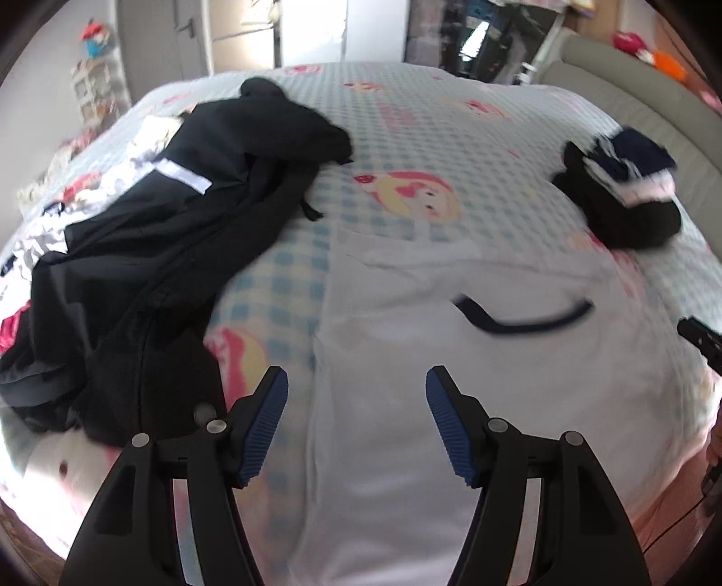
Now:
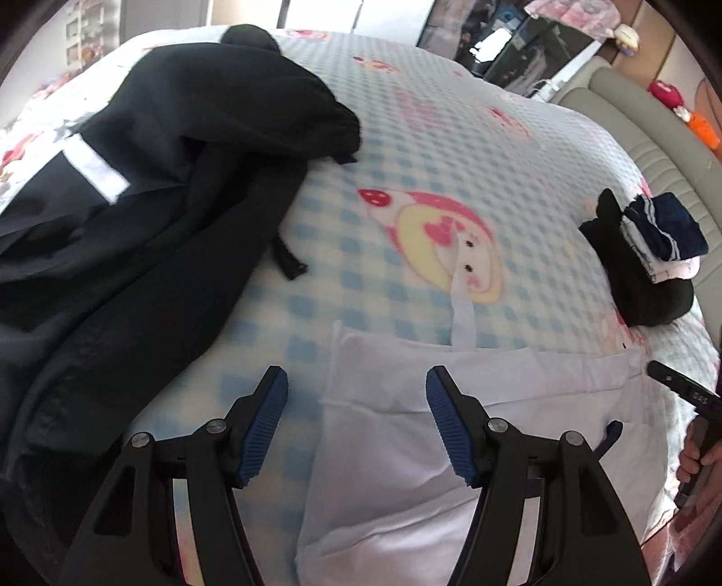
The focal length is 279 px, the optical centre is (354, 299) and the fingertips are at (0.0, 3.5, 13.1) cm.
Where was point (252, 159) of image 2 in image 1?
[283, 165]
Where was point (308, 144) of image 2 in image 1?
[315, 153]
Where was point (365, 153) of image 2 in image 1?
[356, 155]
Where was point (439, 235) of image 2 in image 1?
[407, 192]
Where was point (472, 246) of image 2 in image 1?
[432, 195]
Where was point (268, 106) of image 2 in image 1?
[287, 134]
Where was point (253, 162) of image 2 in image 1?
[284, 167]
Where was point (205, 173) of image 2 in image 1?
[258, 174]
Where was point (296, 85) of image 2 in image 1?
[301, 117]
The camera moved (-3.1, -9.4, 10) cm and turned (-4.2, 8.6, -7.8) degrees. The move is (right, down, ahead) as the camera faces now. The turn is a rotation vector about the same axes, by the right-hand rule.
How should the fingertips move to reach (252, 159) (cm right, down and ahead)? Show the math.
In image 1: (283, 165)
Lens distortion: too large to triangulate
Estimated depth ≈ 16.4 cm
Right of the camera ≈ -6.9 cm
Down from the camera ≈ -9.6 cm
Offset = (right, down, depth) - fingertips = (-6.9, -9.6, 16.4) - (0.0, 3.5, 13.1) = (-6.9, -13.1, 3.3) cm
Is that point where the fingertips would close? no
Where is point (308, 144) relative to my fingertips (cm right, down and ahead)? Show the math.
In image 1: (315, 153)
Lens distortion: too large to triangulate
Estimated depth ≈ 20.0 cm
Right of the camera ≈ -3.7 cm
Down from the camera ≈ -12.7 cm
Offset = (right, down, depth) - fingertips = (-3.7, -12.7, 20.0) - (0.0, 3.5, 13.1) = (-3.7, -16.2, 6.9) cm
Is that point where the fingertips would close? no
